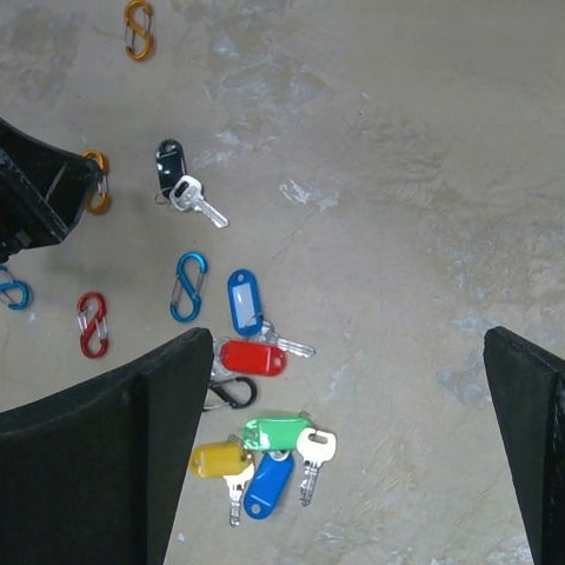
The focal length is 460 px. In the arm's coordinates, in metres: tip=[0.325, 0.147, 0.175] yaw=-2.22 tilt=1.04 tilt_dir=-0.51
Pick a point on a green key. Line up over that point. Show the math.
Green key: pixel (265, 434)
Spot straight below the gripper: (405, 343)
Gap right in the image ≈ -0.095 m
Gap up in the image ≈ -0.061 m
Image right, in the arm's axes = (cos(yaw), sin(yaw)) = (cos(-2.22), sin(-2.22)) = (-0.605, -0.797)
Image up, in the arm's axes = (-sin(yaw), cos(yaw)) = (0.797, -0.605)
Move = gap right × image right + gap up × image up = -0.095 × (-0.605, -0.797) + (-0.061) × (0.797, -0.605) = (0.009, 0.113) m
Goal = tip + move = (0.325, 0.147) + (0.009, 0.113) = (0.334, 0.260) m
Length of the move = √(0.009² + 0.113²) = 0.113 m
Lined up to begin with (within 0.02 m)? 0.113 ≥ 0.02, so no
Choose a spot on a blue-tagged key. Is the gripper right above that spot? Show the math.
Blue-tagged key: pixel (263, 497)
Spot straight below the gripper: (405, 343)
Gap right in the image ≈ -0.096 m
Gap up in the image ≈ -0.102 m
Image right, in the arm's axes = (cos(yaw), sin(yaw)) = (cos(-2.22), sin(-2.22)) = (-0.605, -0.797)
Image up, in the arm's axes = (-sin(yaw), cos(yaw)) = (0.797, -0.605)
Move = gap right × image right + gap up × image up = -0.096 × (-0.605, -0.797) + (-0.102) × (0.797, -0.605) = (-0.023, 0.138) m
Goal = tip + move = (0.325, 0.147) + (-0.023, 0.138) = (0.302, 0.285) m
Length of the move = √((-0.023)² + 0.138²) = 0.140 m
Lined up (within 0.02 m)? 0.140 ≥ 0.02, so no
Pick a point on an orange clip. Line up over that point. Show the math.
Orange clip: pixel (132, 24)
Spot straight below the gripper: (405, 343)
Gap right in the image ≈ -0.214 m
Gap up in the image ≈ 0.258 m
Image right, in the arm's axes = (cos(yaw), sin(yaw)) = (cos(-2.22), sin(-2.22)) = (-0.605, -0.797)
Image up, in the arm's axes = (-sin(yaw), cos(yaw)) = (0.797, -0.605)
Move = gap right × image right + gap up × image up = -0.214 × (-0.605, -0.797) + 0.258 × (0.797, -0.605) = (0.335, 0.014) m
Goal = tip + move = (0.325, 0.147) + (0.335, 0.014) = (0.660, 0.161) m
Length of the move = √(0.335² + 0.014²) = 0.335 m
Lined up to begin with (within 0.02 m)? 0.335 ≥ 0.02, so no
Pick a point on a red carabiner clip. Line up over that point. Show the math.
Red carabiner clip: pixel (92, 326)
Spot straight below the gripper: (405, 343)
Gap right in the image ≈ -0.241 m
Gap up in the image ≈ 0.014 m
Image right, in the arm's axes = (cos(yaw), sin(yaw)) = (cos(-2.22), sin(-2.22)) = (-0.605, -0.797)
Image up, in the arm's axes = (-sin(yaw), cos(yaw)) = (0.797, -0.605)
Move = gap right × image right + gap up × image up = -0.241 × (-0.605, -0.797) + 0.014 × (0.797, -0.605) = (0.157, 0.184) m
Goal = tip + move = (0.325, 0.147) + (0.157, 0.184) = (0.482, 0.331) m
Length of the move = √(0.157² + 0.184²) = 0.242 m
Lined up to begin with (within 0.02 m)? 0.242 ≥ 0.02, so no
